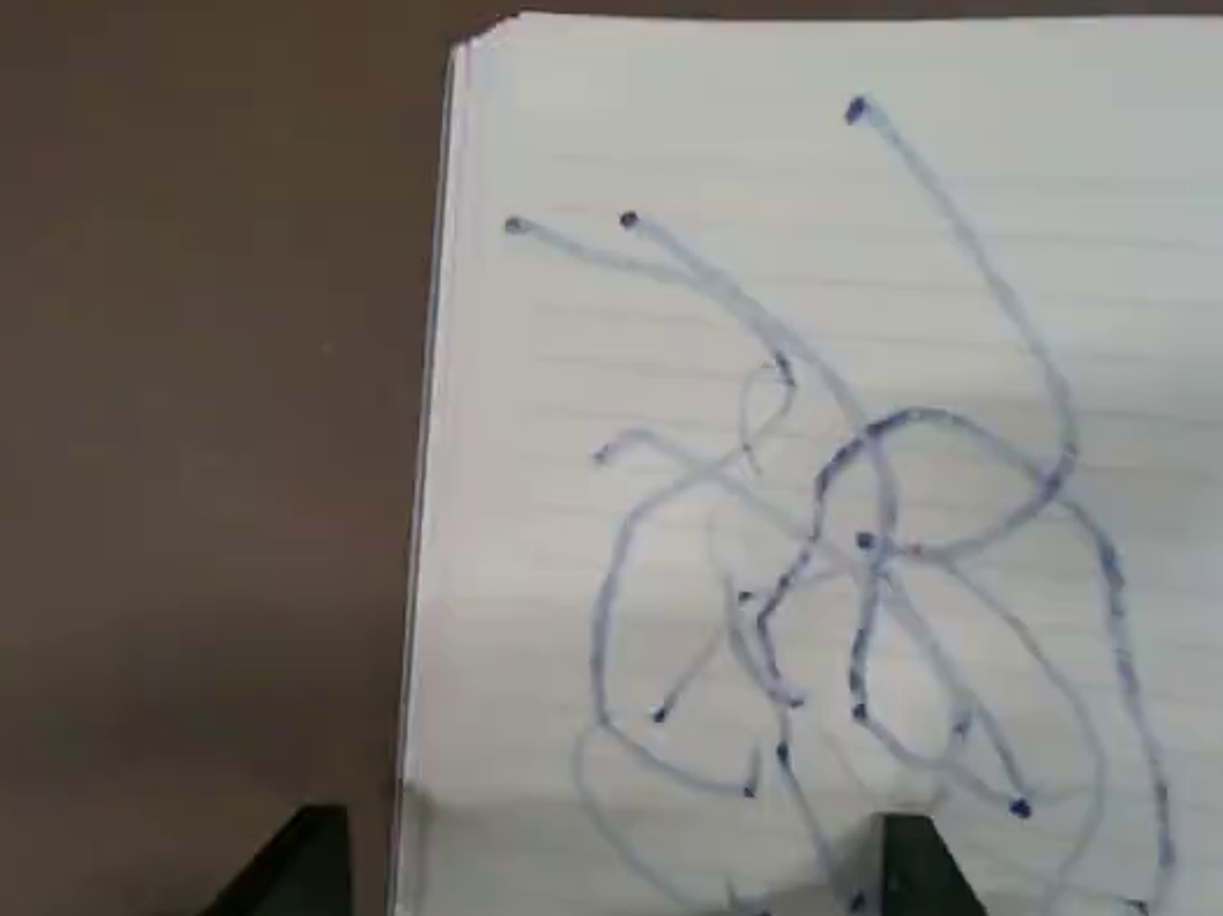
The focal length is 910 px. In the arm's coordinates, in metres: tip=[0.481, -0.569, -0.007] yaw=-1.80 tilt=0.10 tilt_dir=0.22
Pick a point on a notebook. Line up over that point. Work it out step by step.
Notebook: pixel (898, 518)
Where the gripper would land: (620, 823)
Error right in the picture ≈ 0.044 m
Error up in the picture ≈ 0.053 m
Picture right, in the arm's axes = (cos(yaw), sin(yaw)) = (cos(-1.80), sin(-1.80)) = (-0.227, -0.974)
Picture up, in the arm's axes = (-sin(yaw), cos(yaw)) = (0.974, -0.227)
Move = error right × picture right + error up × picture up = 0.044 × (-0.227, -0.974) + 0.053 × (0.974, -0.227) = (0.042, -0.055) m
New position = tip + move = (0.481, -0.569) + (0.042, -0.055) = (0.523, -0.624) m
Distance to move = √(0.042² + (-0.055)²) = 0.069 m
Lined up already (within 0.02 m)? 0.069 ≥ 0.02, so no
